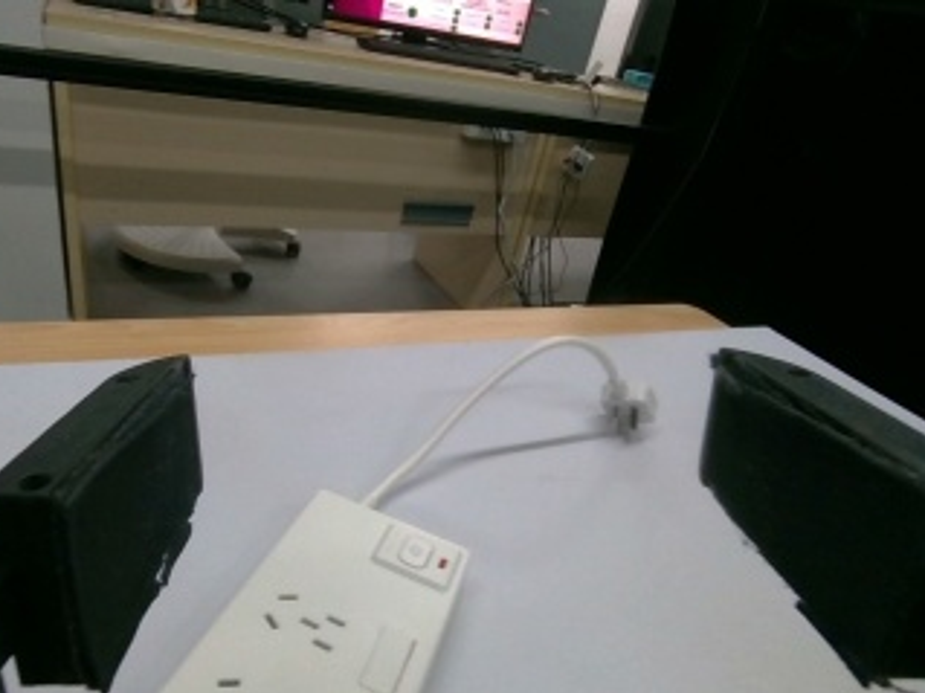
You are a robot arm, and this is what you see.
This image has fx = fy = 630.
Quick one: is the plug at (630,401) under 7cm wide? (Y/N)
Y
